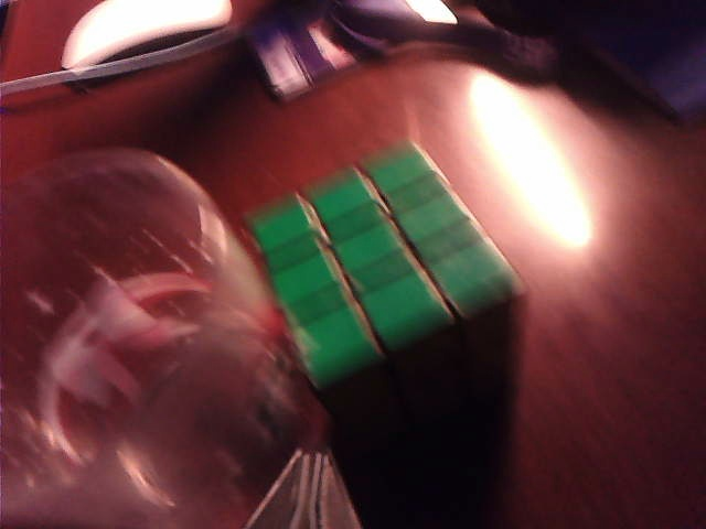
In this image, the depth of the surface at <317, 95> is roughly 26.9 centimeters.
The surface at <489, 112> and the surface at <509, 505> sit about 16.6 centimeters from each other.
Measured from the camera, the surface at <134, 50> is 31.8 centimeters away.
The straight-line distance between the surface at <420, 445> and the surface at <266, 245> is 8.1 centimeters.
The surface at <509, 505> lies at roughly 14.7 centimeters from the camera.
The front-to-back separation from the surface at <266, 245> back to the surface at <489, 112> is 9.4 centimeters.
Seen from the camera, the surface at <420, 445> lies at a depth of 16.1 centimeters.
